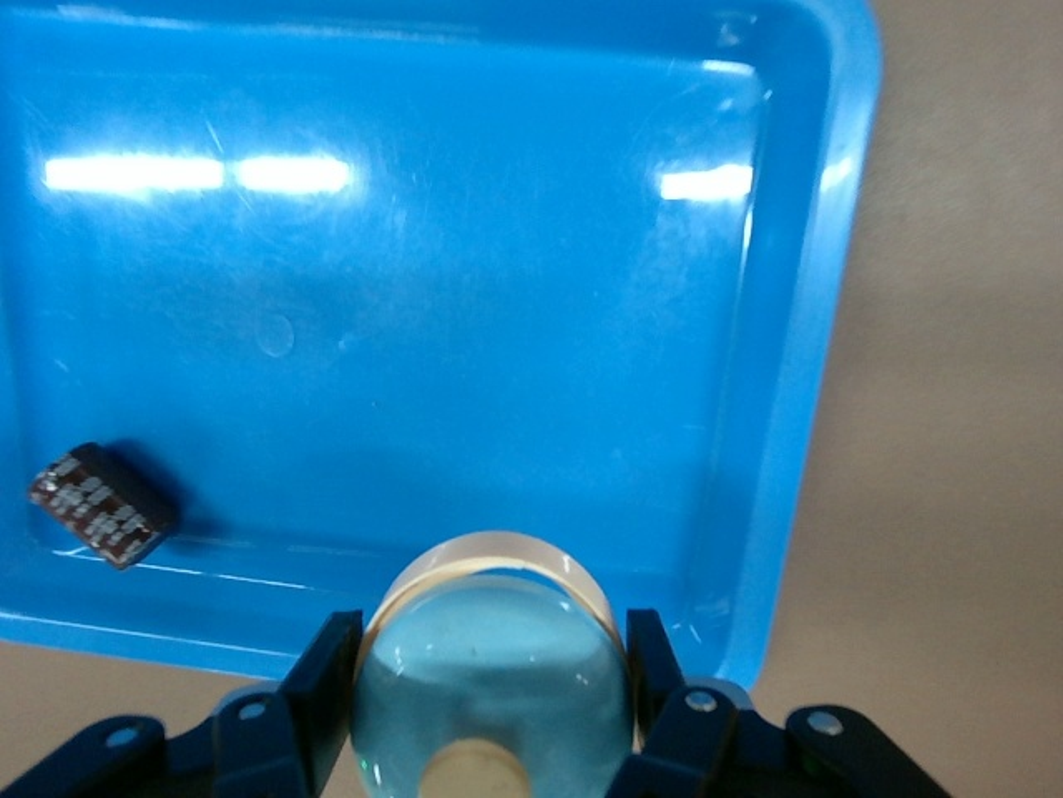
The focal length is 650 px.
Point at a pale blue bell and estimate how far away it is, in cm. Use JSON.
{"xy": [495, 650], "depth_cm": 11.8}
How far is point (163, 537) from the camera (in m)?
0.261
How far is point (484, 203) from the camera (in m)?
0.229
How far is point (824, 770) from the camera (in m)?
0.094
